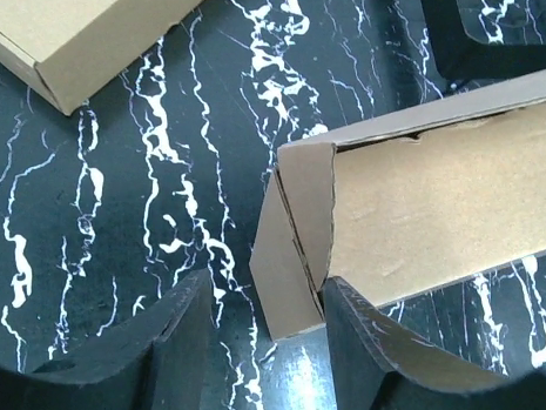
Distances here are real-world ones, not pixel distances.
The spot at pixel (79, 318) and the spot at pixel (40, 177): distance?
approximately 0.113 meters

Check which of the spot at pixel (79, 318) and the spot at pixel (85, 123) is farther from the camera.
the spot at pixel (85, 123)

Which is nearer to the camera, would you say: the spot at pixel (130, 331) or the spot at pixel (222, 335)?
the spot at pixel (130, 331)

